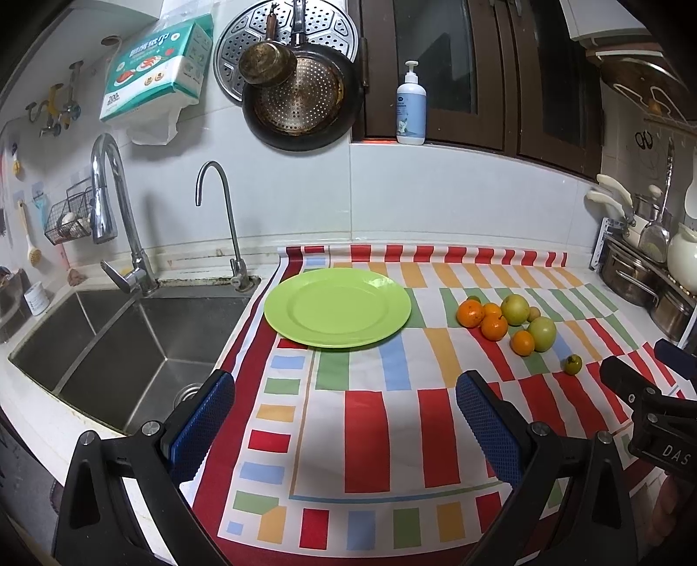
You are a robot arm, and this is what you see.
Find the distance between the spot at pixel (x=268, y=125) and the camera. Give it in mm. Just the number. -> 403
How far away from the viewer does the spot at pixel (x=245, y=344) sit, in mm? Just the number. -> 347
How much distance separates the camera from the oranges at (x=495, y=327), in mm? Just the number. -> 326
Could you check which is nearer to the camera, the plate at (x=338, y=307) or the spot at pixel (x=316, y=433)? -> spot at pixel (x=316, y=433)
